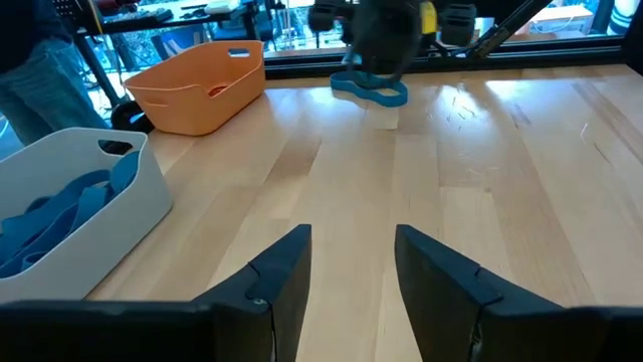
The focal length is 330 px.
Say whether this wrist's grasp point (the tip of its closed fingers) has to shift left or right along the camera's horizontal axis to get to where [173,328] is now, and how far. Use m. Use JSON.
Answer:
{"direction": "left", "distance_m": 0.026}

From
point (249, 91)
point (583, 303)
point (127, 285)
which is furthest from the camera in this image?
point (249, 91)

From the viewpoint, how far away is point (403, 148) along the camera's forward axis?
1.245ft

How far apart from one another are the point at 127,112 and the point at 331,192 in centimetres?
38.6

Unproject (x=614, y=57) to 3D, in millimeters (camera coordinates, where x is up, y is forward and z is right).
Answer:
(187, 476, 428)

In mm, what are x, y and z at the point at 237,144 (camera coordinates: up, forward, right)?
(54, 438, -117)

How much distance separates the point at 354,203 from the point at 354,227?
0.103ft

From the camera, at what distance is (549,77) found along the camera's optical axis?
1.544 ft

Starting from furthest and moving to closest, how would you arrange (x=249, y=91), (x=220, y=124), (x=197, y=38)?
1. (x=197, y=38)
2. (x=249, y=91)
3. (x=220, y=124)

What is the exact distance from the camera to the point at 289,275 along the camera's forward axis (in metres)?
0.072

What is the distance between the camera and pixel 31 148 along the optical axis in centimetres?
32.8

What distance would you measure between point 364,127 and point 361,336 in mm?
279

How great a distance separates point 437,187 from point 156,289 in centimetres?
26.8

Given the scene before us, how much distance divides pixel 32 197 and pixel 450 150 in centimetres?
44.5

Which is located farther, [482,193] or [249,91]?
[249,91]

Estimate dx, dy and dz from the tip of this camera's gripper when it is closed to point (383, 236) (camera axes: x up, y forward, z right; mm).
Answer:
(-26, 170, 40)

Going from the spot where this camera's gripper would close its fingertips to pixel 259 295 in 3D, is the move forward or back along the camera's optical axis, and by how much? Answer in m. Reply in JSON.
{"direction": "back", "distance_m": 0.048}

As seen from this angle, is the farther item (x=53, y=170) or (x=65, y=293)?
(x=53, y=170)

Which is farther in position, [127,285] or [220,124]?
[220,124]

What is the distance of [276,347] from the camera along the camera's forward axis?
0.214 ft

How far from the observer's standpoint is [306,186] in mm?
347

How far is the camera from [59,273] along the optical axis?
0.245m

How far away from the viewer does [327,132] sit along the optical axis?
1.411ft

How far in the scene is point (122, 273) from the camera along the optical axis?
285 mm

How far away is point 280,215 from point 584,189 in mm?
279

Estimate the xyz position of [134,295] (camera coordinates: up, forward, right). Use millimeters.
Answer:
(-91, 265, -156)

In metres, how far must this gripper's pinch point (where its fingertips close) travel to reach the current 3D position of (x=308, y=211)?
0.208
